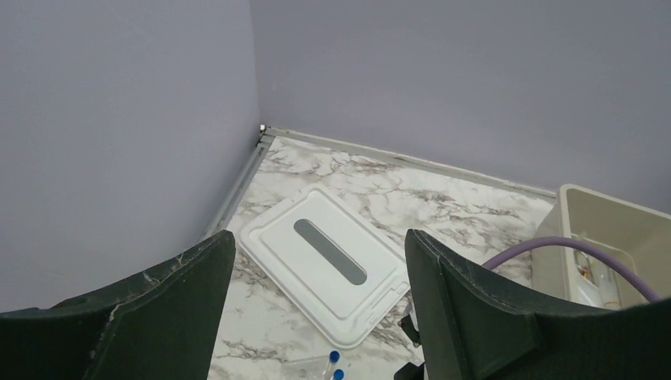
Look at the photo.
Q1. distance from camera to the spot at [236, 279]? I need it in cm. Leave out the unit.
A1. 57.9

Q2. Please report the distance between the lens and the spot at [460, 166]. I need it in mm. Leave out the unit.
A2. 826

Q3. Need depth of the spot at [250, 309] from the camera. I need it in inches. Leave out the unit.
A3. 21.6

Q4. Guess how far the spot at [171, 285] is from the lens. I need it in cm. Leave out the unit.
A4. 8.9

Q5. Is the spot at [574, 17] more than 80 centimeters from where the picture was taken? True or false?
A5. False

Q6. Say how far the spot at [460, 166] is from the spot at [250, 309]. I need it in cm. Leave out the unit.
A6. 57.6

